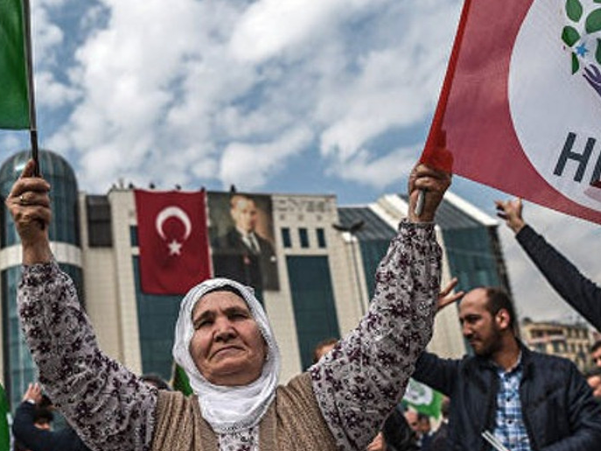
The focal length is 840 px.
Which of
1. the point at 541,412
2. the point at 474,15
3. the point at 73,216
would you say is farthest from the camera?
the point at 73,216

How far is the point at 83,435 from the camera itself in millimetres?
2290

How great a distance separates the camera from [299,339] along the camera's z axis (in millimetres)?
47913

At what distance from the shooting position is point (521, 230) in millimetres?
4482

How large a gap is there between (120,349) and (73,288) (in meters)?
43.4

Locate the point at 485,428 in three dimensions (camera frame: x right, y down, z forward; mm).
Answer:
(908, 997, 4193)

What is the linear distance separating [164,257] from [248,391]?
996cm

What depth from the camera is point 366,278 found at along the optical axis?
5014 centimetres

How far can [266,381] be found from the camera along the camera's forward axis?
249 centimetres

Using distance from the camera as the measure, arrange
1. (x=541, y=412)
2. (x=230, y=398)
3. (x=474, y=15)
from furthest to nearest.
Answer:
1. (x=541, y=412)
2. (x=474, y=15)
3. (x=230, y=398)

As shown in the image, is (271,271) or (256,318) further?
(271,271)

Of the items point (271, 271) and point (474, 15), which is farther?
point (271, 271)

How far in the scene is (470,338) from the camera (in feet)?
14.8

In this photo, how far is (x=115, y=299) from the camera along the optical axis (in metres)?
45.1

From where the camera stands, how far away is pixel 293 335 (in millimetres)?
47701

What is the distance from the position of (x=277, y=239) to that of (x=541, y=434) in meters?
45.9

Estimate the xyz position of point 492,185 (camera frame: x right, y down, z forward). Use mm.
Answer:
(727, -153, 3209)

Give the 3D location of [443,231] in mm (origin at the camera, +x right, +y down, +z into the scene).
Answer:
(8711, 362, 51515)

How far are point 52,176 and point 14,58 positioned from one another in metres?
43.9

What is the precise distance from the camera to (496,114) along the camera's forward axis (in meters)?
3.27

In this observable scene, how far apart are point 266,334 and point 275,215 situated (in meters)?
47.7

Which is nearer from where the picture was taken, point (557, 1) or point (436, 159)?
point (436, 159)

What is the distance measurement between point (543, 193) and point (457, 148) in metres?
0.41
